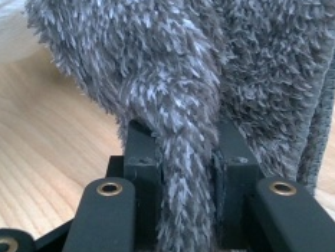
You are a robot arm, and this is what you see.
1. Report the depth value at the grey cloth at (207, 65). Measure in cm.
8.7 cm or so.
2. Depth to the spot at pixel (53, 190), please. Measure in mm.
205 mm, roughly.
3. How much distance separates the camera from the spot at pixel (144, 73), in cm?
Roughly 8.8 cm.
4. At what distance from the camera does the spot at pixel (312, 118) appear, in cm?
It's about 11.7 cm away.
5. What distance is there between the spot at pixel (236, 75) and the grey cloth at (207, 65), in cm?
About 2.2 cm apart.
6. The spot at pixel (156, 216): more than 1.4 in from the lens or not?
Yes
